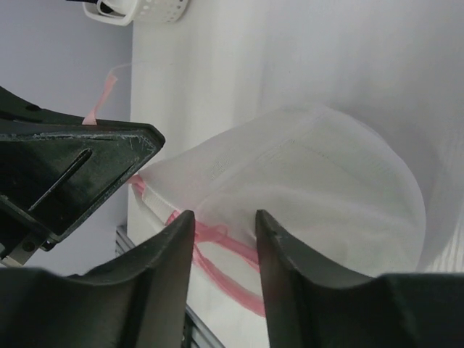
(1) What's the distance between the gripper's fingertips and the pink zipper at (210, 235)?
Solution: The pink zipper at (210, 235) is 0.6 in away.
